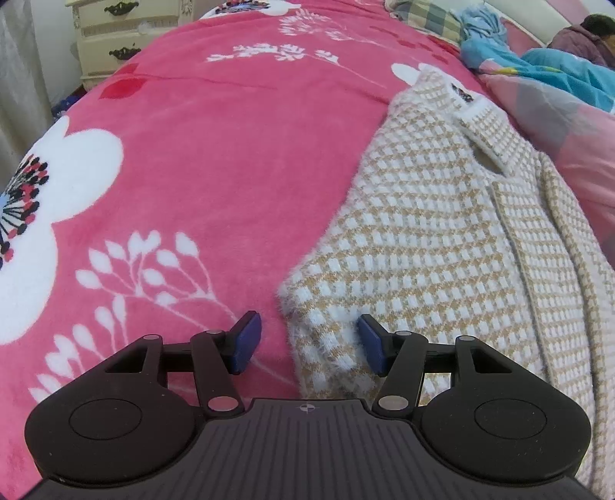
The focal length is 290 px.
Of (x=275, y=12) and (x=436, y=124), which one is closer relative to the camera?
(x=436, y=124)

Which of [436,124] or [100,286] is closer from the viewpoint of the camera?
[100,286]

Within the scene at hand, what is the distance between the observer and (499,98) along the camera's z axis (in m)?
0.42

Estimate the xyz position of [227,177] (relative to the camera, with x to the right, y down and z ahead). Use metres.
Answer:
(-0.056, -0.051, 0.190)

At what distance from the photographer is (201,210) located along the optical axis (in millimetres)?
173

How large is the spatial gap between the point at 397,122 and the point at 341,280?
0.16 meters

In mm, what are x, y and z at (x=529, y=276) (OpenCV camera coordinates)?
(194, 21, 196)

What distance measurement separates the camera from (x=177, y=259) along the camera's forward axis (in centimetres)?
15.2

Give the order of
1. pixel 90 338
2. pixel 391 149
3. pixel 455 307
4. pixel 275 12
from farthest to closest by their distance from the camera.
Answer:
pixel 275 12 > pixel 391 149 > pixel 455 307 > pixel 90 338

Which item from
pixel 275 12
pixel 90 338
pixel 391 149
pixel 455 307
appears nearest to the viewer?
pixel 90 338

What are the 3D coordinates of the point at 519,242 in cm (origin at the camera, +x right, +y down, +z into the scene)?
(19.2, -0.9, 21.1)

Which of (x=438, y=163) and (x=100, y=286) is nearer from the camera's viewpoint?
(x=100, y=286)

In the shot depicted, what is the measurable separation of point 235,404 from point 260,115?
236 millimetres

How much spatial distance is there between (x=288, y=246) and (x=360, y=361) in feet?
0.28

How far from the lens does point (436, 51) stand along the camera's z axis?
522 millimetres

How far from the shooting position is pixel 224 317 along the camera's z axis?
14.4 centimetres

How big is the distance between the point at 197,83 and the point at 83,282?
0.22 meters

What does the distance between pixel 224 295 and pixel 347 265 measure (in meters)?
0.07

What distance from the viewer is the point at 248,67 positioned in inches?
10.96

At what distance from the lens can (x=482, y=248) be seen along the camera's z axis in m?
0.18

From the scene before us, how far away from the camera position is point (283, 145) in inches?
8.63

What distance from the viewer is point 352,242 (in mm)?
154

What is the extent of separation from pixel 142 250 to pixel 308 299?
4.03 inches
